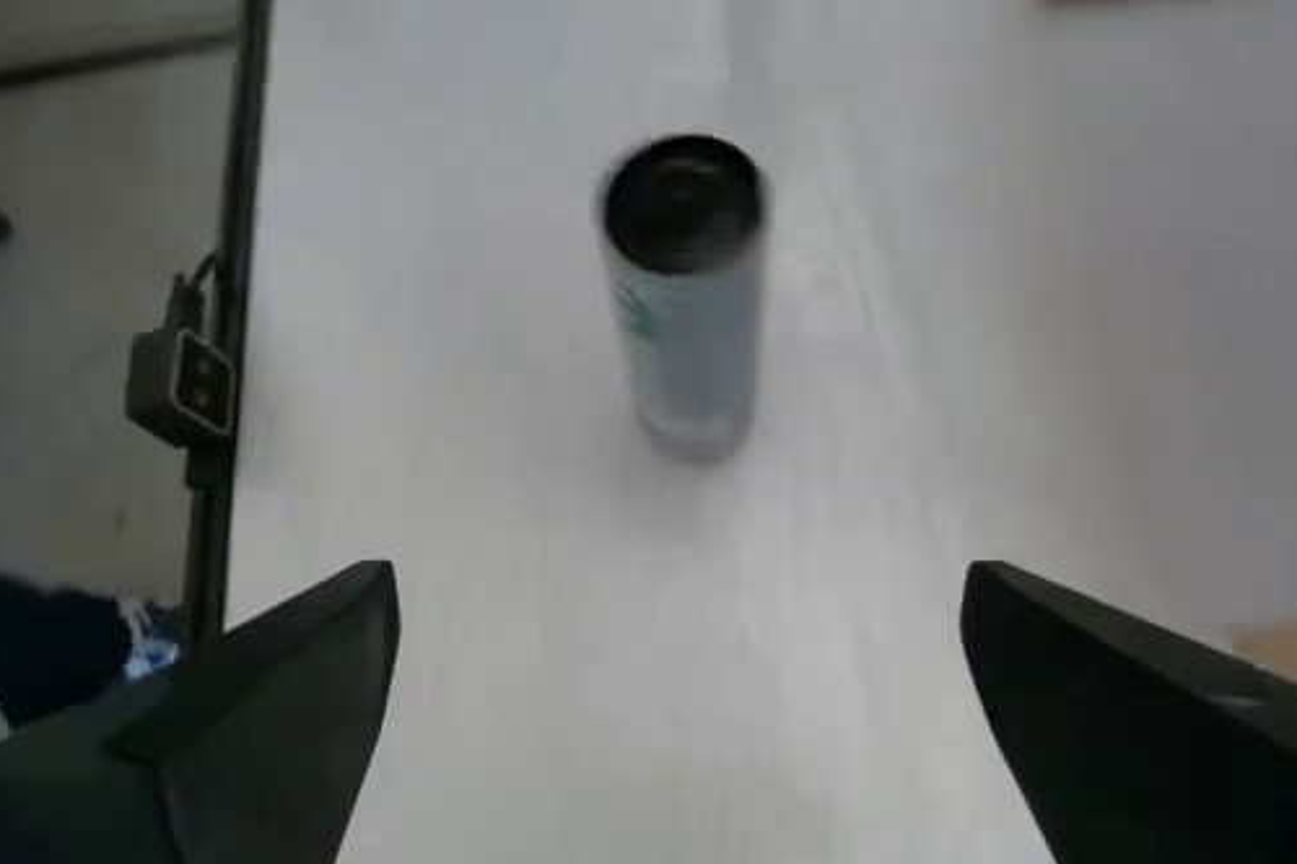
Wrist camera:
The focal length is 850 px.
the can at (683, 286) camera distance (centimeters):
27.1
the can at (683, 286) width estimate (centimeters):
5.1
